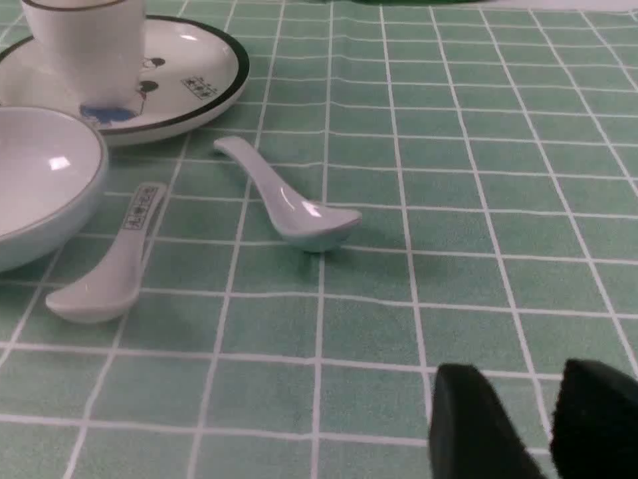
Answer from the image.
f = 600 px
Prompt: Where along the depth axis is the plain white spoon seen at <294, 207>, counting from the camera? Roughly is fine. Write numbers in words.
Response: Thirty-five centimetres

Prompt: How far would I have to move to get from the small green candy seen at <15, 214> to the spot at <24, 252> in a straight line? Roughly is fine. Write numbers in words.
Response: Not in this picture

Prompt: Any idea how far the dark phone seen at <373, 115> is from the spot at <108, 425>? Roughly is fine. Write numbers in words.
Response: Can't see any dark phone

